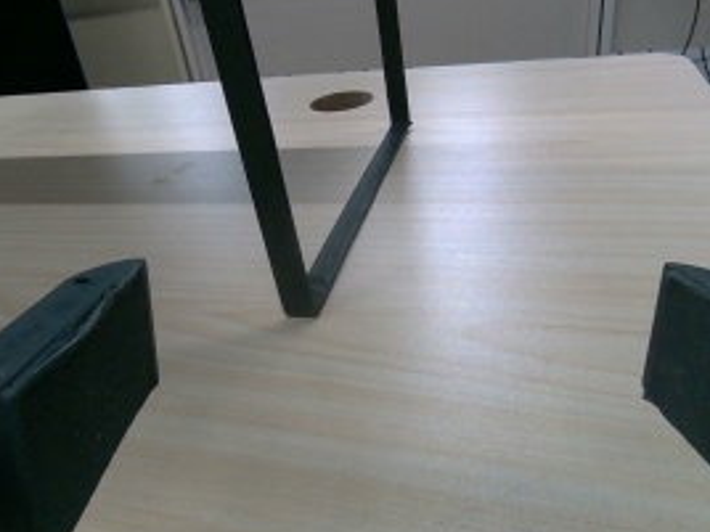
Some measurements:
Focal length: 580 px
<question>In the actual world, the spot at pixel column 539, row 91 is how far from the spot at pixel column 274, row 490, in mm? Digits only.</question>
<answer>283</answer>
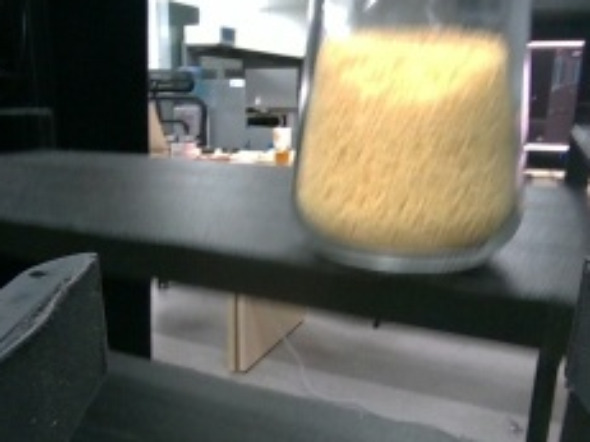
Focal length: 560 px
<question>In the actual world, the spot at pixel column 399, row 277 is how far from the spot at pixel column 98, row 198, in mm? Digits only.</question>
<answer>154</answer>
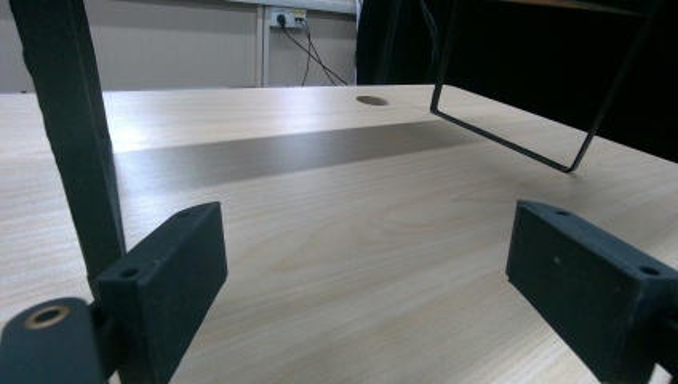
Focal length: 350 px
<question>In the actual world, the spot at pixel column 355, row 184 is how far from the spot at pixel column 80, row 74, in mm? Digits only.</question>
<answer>247</answer>
